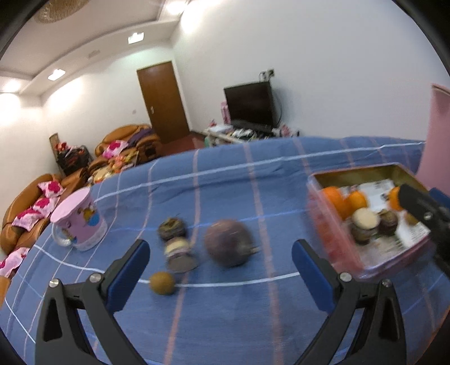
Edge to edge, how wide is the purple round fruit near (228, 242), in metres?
0.044
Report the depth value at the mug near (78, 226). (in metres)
0.211
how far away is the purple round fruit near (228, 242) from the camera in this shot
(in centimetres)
15.3
